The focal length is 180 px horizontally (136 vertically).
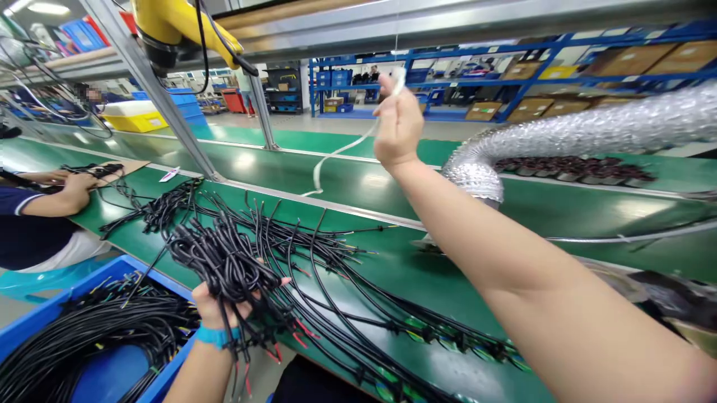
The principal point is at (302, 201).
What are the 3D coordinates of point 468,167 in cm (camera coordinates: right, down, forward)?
(34.2, -9.4, 36.6)

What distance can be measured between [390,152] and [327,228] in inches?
18.22

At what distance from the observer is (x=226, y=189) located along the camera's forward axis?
2.258 feet

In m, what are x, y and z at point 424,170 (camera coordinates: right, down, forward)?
(0.156, -0.055, 0.228)

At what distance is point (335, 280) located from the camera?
0.39m

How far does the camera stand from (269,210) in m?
0.56

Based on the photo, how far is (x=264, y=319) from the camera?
0.26 meters

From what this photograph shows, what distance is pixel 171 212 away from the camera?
0.57 m

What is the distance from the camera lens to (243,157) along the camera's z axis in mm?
1163

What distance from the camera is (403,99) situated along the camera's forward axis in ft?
0.67

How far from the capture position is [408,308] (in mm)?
313

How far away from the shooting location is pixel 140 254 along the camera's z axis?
1.543 ft

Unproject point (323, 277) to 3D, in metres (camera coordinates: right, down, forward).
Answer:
(0.046, 0.225, 0.397)
